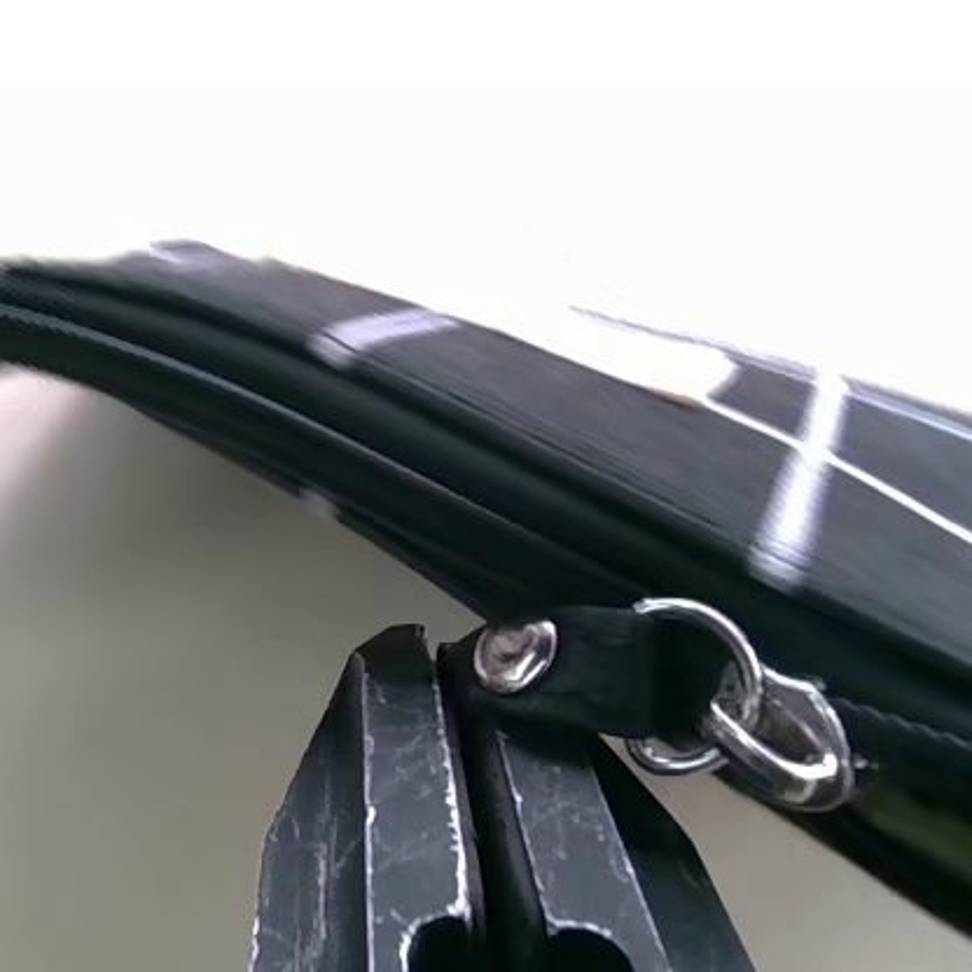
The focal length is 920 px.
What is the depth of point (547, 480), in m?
0.081
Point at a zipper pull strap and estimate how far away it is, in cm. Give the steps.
Location: (667, 676)
Edges: (477, 633), (845, 733)
Apparent size = √((845 − 477)² + (733 − 633)²) = 381 px
Real size ≈ 2.9 cm
Distance from the camera = focal length × real size / apparent size = 920 × 2.9 / 381 = 7.0 cm
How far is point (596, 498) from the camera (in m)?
0.080
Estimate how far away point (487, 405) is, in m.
0.087
